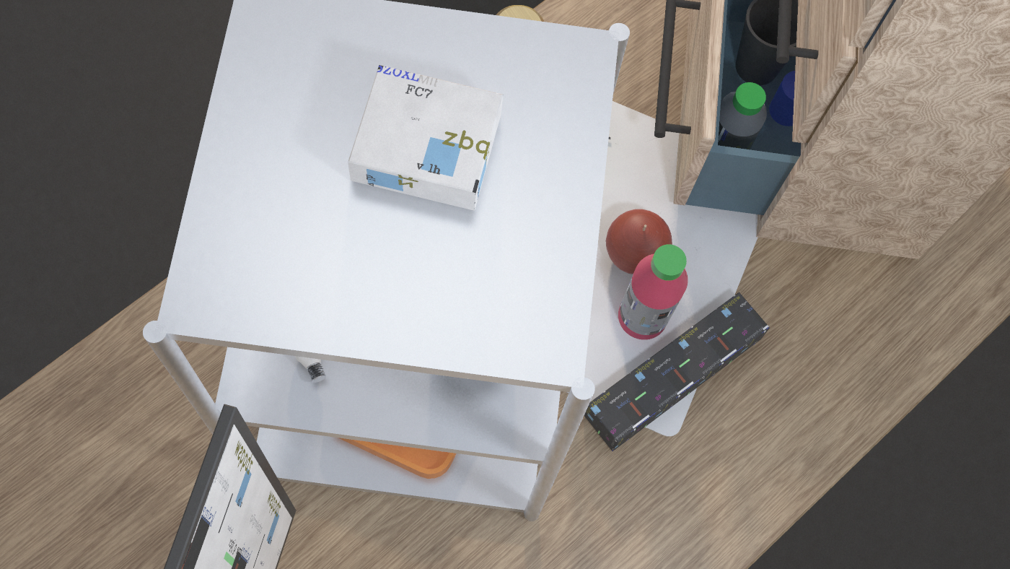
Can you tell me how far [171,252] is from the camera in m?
2.24

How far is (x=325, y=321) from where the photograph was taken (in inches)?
29.89

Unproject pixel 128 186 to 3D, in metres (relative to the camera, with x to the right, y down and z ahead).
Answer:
(-0.707, -0.183, 2.281)

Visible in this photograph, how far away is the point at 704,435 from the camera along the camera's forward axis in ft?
3.91

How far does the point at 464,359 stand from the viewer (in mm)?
755

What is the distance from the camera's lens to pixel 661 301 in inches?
44.10

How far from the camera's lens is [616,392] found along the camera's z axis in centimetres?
116.0

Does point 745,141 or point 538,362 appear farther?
point 745,141

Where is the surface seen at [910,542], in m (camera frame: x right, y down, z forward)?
(0.706, 0.450, 2.122)

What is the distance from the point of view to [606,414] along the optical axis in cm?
115.2

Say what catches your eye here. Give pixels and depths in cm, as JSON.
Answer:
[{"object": "box", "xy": [675, 371], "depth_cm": 117.1}]

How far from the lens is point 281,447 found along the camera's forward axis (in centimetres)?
115.0

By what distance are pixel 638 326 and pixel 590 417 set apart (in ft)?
0.33

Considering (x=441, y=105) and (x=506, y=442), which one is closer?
(x=441, y=105)

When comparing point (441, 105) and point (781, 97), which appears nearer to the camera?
point (441, 105)

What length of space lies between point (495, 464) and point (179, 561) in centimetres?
48.5

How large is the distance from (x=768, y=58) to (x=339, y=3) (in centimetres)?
56.4

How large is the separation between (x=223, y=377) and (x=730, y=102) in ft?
1.88
